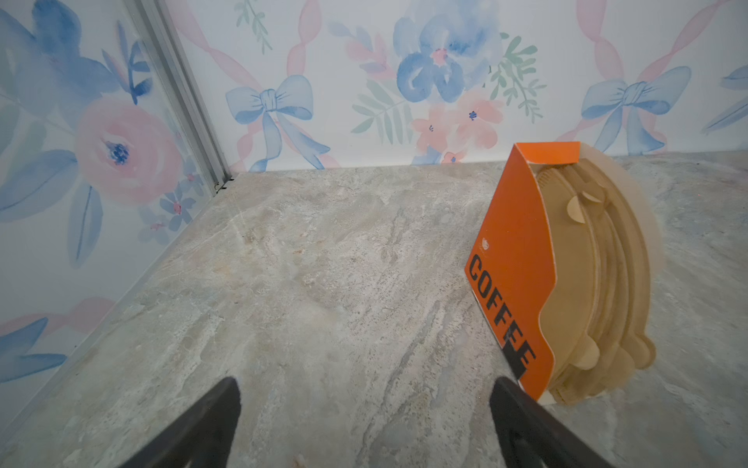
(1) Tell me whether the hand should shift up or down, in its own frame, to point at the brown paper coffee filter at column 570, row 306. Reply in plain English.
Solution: Go down.
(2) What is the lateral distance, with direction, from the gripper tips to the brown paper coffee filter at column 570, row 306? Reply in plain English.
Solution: 133 millimetres right, more or less.
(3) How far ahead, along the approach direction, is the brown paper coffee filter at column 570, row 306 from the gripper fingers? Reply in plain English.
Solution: Estimated 70 millimetres.
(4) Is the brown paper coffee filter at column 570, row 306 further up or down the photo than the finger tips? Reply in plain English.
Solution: The brown paper coffee filter at column 570, row 306 is further up in the photo.
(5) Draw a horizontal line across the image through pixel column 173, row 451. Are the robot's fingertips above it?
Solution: Yes.
